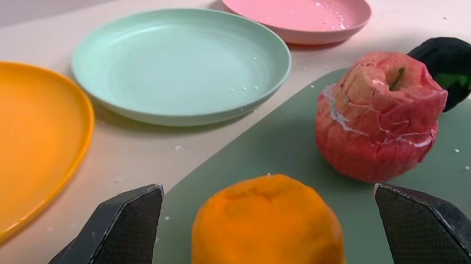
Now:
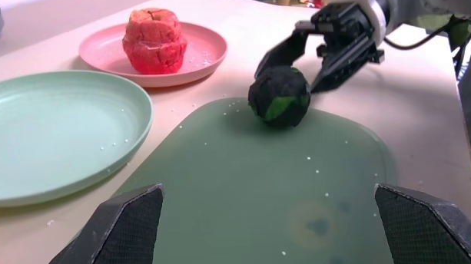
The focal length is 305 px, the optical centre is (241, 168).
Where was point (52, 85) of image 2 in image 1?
[192, 22]
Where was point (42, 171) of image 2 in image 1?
[175, 99]
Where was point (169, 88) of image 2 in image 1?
[302, 46]
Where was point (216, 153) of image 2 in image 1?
hidden
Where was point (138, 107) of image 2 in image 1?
[272, 58]
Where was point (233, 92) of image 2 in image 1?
hidden
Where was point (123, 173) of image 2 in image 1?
[250, 119]
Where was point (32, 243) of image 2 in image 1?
[160, 162]
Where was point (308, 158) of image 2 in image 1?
[457, 151]
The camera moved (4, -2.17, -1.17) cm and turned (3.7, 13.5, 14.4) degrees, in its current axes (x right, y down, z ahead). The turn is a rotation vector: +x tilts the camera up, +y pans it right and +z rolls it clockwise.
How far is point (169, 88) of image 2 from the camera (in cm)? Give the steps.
Same point in image 1: (302, 46)
Lens distortion: small
Corrected for the turn = (302, 46) rotated by (-3.7, -13.5, -14.4) degrees = (201, 67)
Disparity in x = 201 - 169 = 32 px
Pixels from centre = 201 - 241 = -40 px
Depth = (focal length * move right - pixels from centre * move ahead) / disparity = (305 * 4 - (-40) * (-1.17)) / 32 = (1220 - 46.8) / 32 = 1173.2 / 32 = 36.7 cm
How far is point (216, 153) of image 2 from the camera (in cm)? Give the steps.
Same point in image 1: hidden, so can't triangulate
Depth by eye: about 27.1 cm
